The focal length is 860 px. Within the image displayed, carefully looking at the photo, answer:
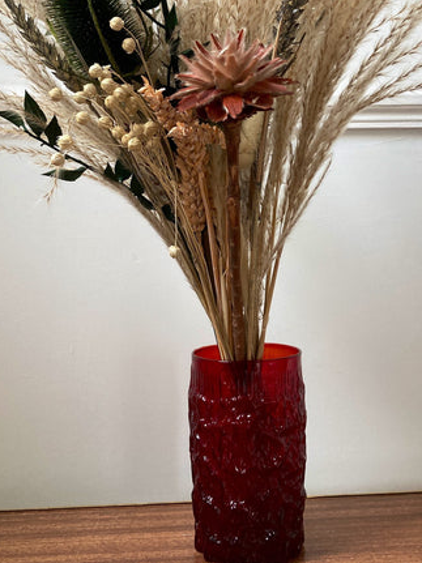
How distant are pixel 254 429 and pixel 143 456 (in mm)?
328

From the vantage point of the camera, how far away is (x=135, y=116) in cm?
74

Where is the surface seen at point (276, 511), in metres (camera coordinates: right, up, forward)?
(0.06, -0.21, 0.80)

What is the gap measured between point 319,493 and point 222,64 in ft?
2.05

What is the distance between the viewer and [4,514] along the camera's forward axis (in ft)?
3.24

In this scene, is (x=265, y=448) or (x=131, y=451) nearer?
(x=265, y=448)

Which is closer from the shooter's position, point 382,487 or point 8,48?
point 8,48

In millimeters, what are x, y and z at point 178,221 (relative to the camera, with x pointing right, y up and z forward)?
(-30, 56, 797)

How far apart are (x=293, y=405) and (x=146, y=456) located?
13.0 inches

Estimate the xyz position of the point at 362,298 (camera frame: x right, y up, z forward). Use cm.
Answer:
(19, -2, 108)

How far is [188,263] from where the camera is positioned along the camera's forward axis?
2.67 feet

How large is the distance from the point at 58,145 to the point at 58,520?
0.43 m

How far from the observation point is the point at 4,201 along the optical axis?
3.46 feet

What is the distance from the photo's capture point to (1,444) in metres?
1.07

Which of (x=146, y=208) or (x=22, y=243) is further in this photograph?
(x=22, y=243)

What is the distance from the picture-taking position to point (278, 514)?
806mm

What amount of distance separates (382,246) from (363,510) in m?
0.32

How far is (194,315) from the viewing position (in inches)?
42.1

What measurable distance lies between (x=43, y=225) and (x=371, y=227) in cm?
41

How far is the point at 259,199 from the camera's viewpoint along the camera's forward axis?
31.3 inches

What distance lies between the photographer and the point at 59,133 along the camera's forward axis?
30.0 inches
